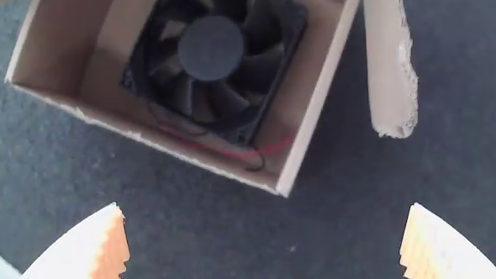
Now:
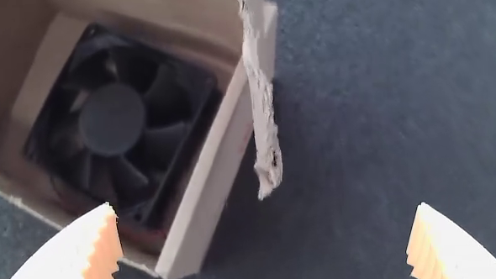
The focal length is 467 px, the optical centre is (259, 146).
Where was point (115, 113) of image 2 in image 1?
[215, 42]
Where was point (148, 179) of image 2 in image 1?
[249, 102]
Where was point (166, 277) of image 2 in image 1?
[286, 195]
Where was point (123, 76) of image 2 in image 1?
[219, 8]
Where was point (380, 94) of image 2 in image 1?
[447, 27]
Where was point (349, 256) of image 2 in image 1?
[422, 170]
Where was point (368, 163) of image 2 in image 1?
[438, 87]
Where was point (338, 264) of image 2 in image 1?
[413, 176]
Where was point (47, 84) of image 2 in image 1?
[133, 14]
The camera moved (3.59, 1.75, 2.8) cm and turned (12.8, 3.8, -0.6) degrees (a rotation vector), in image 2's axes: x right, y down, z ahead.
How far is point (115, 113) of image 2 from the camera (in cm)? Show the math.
Same point in image 1: (215, 42)
Lens distortion: too large to triangulate
Depth ≈ 24.9 cm
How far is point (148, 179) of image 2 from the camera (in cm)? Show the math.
Same point in image 1: (249, 102)
Lens distortion: small
With the camera's turn undone = (249, 102) rotated by (-12.8, -3.8, 0.6) degrees = (218, 207)
Disparity in x = 218 - 148 = 70 px
Pixels from centre = 218 - 259 = -41 px
Depth = (focal length × move right - pixels from centre × move ahead) / disparity = (467 × 3.59 - (-41) × 2.8) / 70 = (1676.53 - (-114.8)) / 70 = 1791.33 / 70 = 25.6 cm
